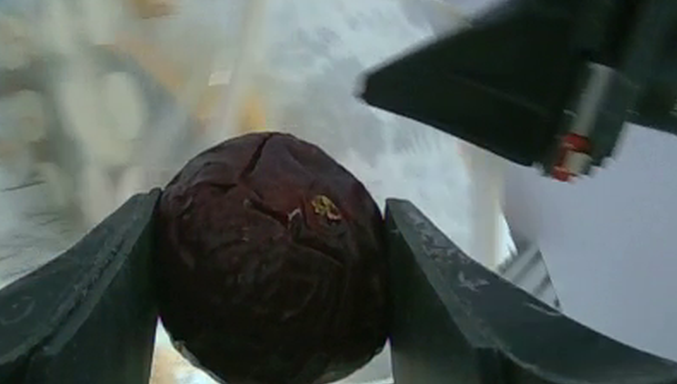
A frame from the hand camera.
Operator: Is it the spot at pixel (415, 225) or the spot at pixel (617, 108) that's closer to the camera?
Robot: The spot at pixel (415, 225)
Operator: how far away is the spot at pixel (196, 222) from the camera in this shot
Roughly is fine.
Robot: ~129 millimeters
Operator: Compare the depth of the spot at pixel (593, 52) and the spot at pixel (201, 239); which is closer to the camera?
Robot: The spot at pixel (201, 239)
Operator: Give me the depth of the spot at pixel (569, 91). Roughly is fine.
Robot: ~286 millimeters
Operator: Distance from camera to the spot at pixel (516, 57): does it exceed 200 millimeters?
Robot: Yes
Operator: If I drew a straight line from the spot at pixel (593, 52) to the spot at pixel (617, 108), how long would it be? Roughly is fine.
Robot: ~23 millimeters
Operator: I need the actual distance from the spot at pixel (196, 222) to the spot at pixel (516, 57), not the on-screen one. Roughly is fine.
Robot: ~198 millimeters
